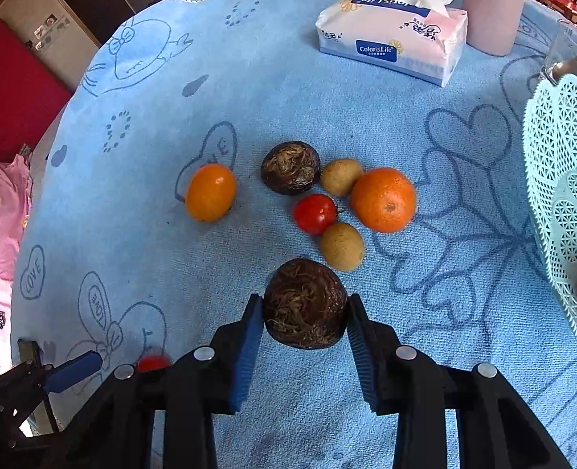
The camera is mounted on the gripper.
<question>Which is farther out, the spot at pixel (134, 290) or the spot at pixel (75, 187)?
A) the spot at pixel (75, 187) B) the spot at pixel (134, 290)</question>
<answer>A</answer>
<question>How far from the spot at pixel (307, 271) is the spot at pixel (99, 308)?
A) 235 mm B) 437 mm</question>
<answer>A</answer>
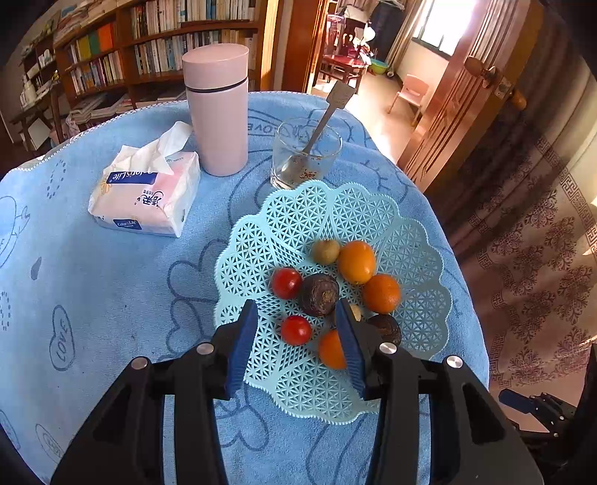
<question>Which is farther out, the spot at pixel (199, 282) or the spot at pixel (209, 435)?
A) the spot at pixel (209, 435) B) the spot at pixel (199, 282)</question>
<answer>B</answer>
<question>How far from the spot at pixel (408, 73) is the spot at pixel (199, 282)?
A) 2011 mm B) 4013 mm</question>
<answer>B</answer>
